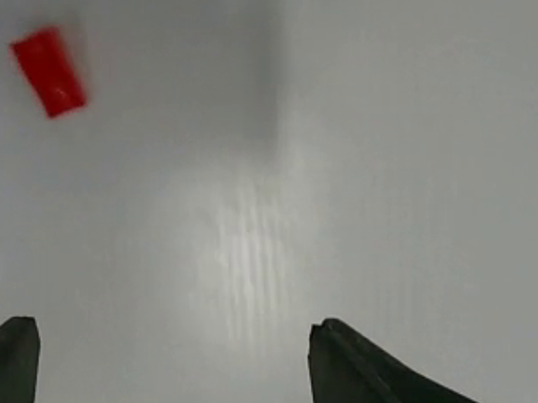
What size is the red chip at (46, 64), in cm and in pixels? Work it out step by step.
True size ~ 3.1 cm
Endpoints: (32, 33), (68, 110)
Size in pixels = sqrt((68 - 32)**2 + (110 - 33)**2) = 85 px
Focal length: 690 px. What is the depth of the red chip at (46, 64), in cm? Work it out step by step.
Distance from the camera = focal length * true size / size in pixels = 690 * 3.1 / 85 = 25.2 cm
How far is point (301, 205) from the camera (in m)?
0.285
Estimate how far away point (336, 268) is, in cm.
29.4
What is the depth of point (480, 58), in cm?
26.6
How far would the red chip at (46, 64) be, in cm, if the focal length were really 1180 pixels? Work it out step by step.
Distance from the camera = focal length * true size / size in pixels = 1180 * 3.1 / 85 = 43.0 cm
